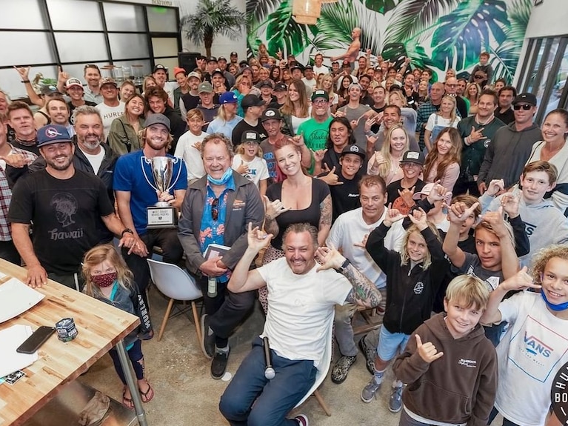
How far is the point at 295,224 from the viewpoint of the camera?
6.95 feet

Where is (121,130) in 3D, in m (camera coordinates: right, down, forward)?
(-1.72, -0.87, 3.68)

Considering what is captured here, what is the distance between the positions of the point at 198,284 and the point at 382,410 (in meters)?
1.55

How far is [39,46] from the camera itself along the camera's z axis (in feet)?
24.3

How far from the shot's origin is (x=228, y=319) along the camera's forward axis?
99.7 inches

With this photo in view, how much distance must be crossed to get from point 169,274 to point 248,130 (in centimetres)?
190

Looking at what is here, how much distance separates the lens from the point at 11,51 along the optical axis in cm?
691

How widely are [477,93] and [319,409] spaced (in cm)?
538

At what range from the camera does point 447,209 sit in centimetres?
233

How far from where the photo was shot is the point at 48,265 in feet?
7.80

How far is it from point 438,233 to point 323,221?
0.85m

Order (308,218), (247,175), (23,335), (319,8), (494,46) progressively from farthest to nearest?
(494,46)
(319,8)
(247,175)
(308,218)
(23,335)

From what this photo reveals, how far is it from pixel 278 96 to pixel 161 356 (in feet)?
12.6

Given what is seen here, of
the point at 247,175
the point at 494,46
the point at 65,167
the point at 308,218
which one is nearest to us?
the point at 65,167

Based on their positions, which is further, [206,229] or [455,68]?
[455,68]

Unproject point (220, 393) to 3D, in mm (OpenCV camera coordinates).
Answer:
(-451, 1276, 2483)

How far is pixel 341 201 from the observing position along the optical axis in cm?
309

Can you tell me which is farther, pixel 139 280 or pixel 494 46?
pixel 494 46

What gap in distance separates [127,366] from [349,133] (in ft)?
9.11

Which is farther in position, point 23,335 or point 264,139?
point 264,139

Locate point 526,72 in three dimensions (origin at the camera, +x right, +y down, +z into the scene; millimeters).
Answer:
(6352, -3675, 9398)

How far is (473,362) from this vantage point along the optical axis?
1641 millimetres

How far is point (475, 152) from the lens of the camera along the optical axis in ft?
12.6
